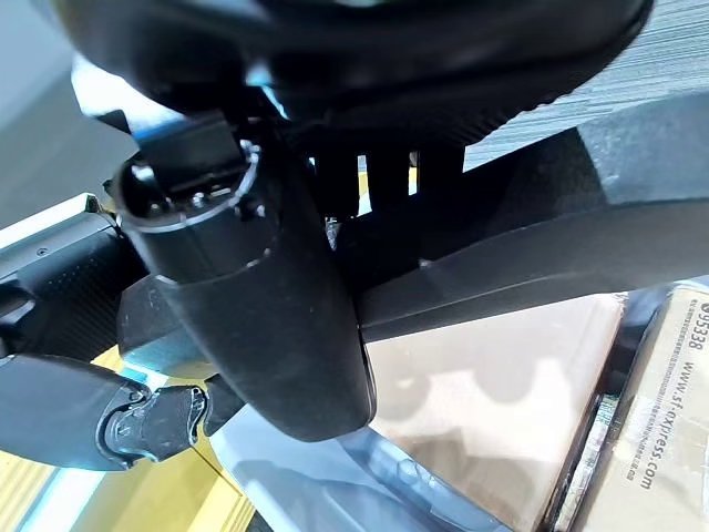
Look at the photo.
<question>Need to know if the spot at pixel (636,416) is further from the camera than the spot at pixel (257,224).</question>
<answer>yes</answer>
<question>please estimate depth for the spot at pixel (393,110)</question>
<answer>0.063 meters</answer>
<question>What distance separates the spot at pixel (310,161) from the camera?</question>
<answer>0.086 meters</answer>
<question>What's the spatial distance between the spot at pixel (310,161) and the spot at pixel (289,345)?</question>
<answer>0.047 meters</answer>
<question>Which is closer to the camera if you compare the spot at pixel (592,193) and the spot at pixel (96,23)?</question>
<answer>the spot at pixel (96,23)</answer>
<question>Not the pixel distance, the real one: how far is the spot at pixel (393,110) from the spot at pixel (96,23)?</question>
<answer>0.047 meters</answer>
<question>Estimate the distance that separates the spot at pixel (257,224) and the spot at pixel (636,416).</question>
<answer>0.346 meters</answer>
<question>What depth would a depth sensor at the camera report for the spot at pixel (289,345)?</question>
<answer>0.076 meters</answer>
